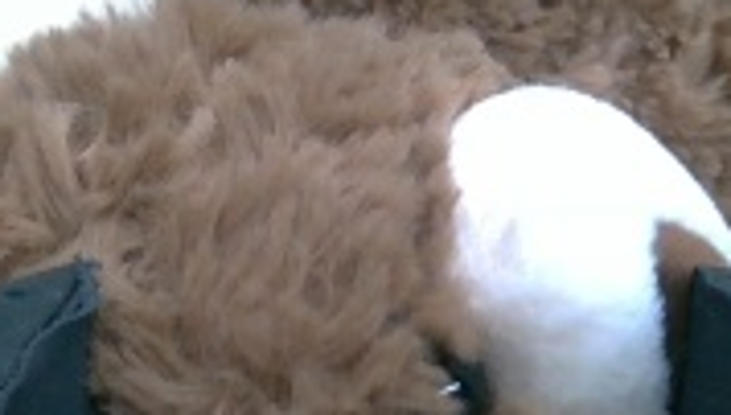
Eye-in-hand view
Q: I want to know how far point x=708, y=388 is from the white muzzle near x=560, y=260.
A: 21 millimetres
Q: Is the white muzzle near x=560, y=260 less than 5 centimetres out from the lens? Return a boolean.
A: false
